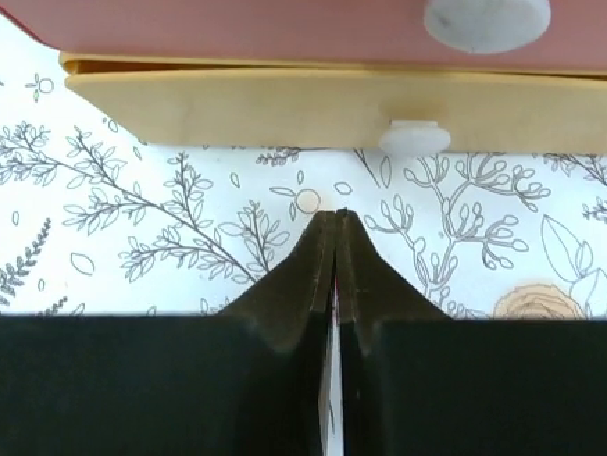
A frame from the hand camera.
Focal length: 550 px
how far till the fingertips are even with the yellow drawer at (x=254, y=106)
In m, please. No need to be exact. Answer: 0.03 m.
Please report the left/right offset of the yellow drawer from the gripper. In m, please. No need to be exact. Answer: Left by 0.02 m.
